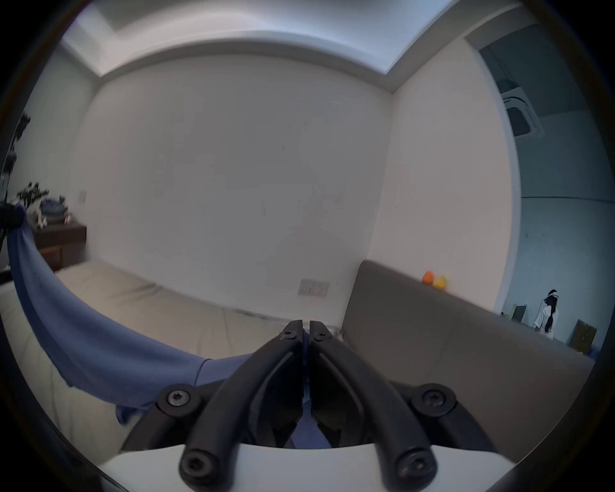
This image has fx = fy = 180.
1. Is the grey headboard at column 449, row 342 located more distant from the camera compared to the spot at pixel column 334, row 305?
Nope
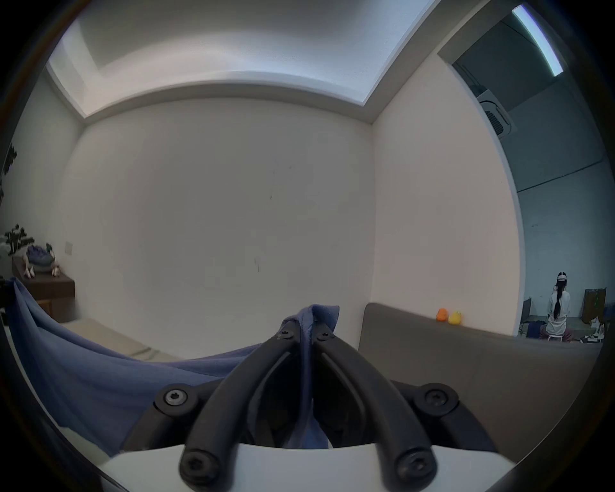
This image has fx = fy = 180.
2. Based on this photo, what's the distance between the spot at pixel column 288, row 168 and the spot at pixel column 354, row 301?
875 millimeters
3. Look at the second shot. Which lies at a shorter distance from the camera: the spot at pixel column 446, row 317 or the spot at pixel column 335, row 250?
The spot at pixel column 446, row 317
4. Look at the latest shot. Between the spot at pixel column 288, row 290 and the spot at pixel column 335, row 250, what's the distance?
343 millimeters
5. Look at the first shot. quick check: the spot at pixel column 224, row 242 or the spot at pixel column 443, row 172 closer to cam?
The spot at pixel column 443, row 172
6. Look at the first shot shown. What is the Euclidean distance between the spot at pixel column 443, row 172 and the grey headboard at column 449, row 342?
711 millimeters
